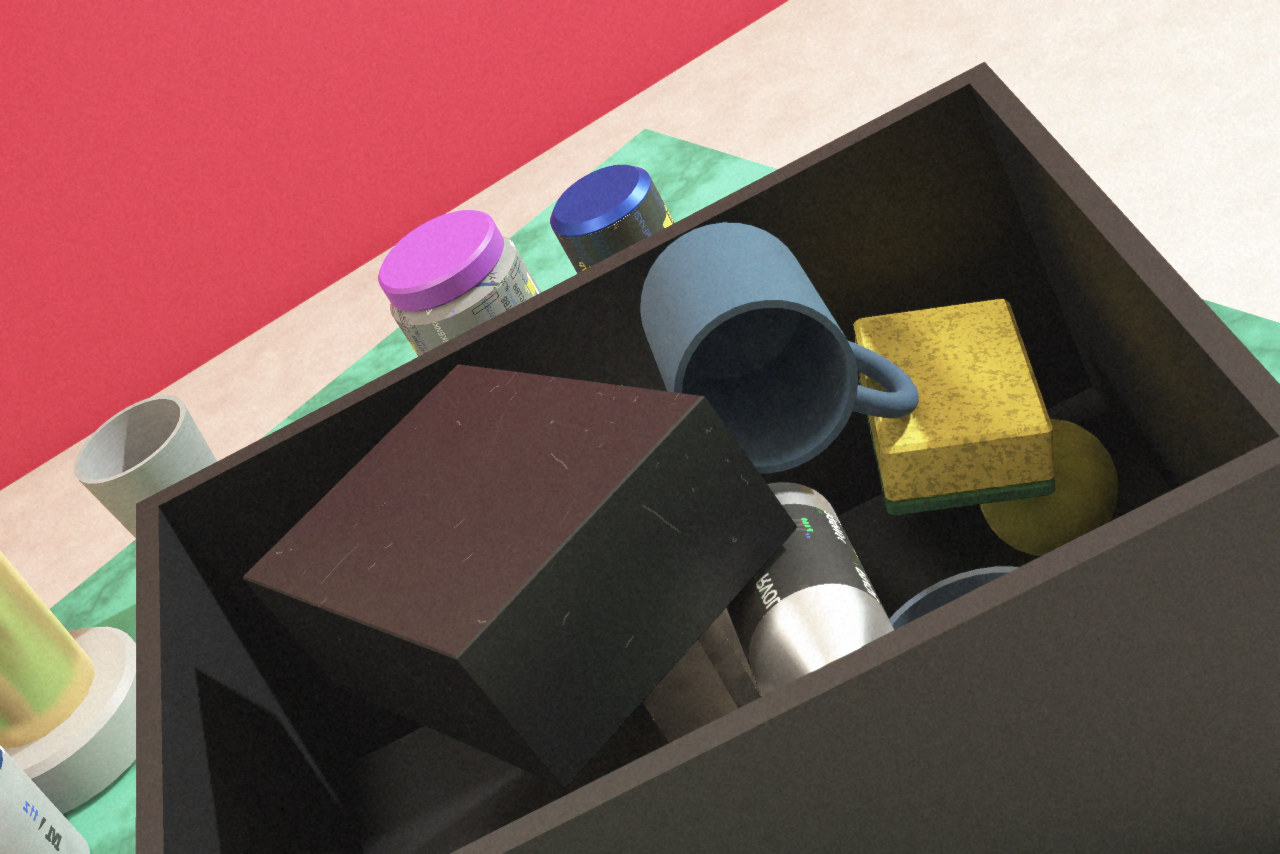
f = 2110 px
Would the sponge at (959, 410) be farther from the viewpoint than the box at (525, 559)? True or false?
true

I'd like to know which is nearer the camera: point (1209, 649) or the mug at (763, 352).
point (1209, 649)

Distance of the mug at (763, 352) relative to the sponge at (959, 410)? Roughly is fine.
89 mm

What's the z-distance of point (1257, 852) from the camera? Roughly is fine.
701 mm

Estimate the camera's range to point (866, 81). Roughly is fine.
3177 mm

